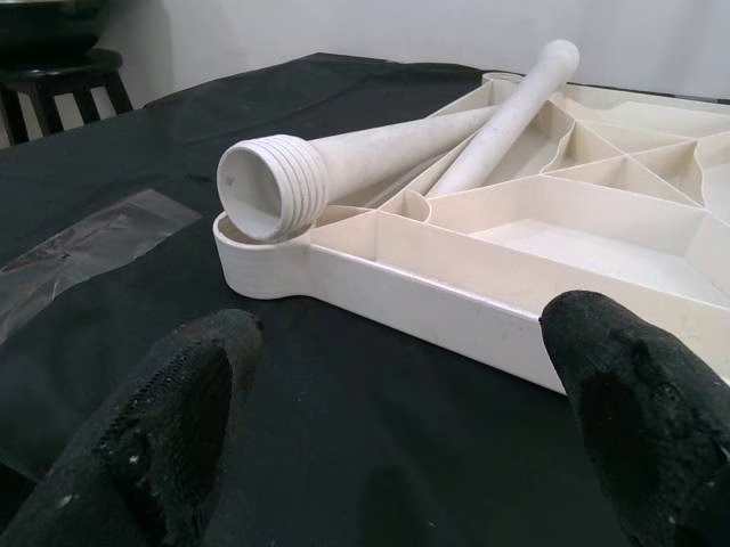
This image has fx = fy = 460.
| camera-nearest of pixel <307, 282> and pixel <79, 54> | pixel <307, 282> |
| camera-nearest of pixel <356, 358> and pixel <30, 90> | pixel <356, 358> |
| camera-nearest of pixel <86, 97> and pixel <605, 358> | pixel <605, 358> |
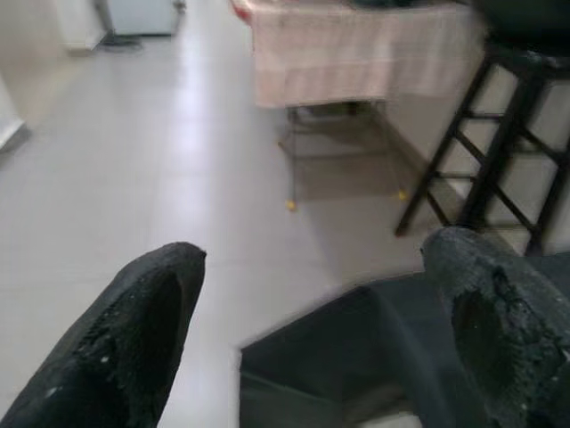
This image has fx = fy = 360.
| camera-nearest of pixel <302, 74> and pixel <144, 362> | pixel <144, 362> |
| camera-nearest of pixel <506, 278> and pixel <288, 37> | pixel <506, 278> |
